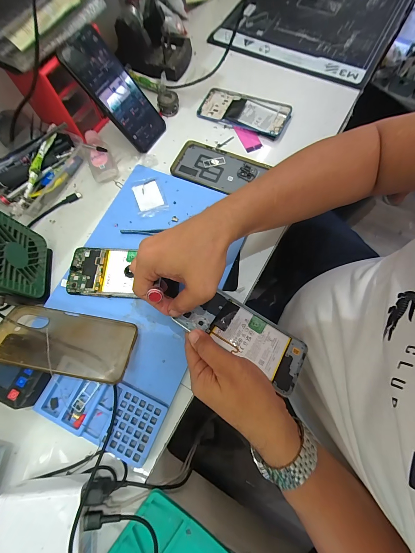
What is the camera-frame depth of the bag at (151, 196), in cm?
39.9
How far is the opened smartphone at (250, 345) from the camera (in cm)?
30.0
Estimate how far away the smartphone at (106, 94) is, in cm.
40.4
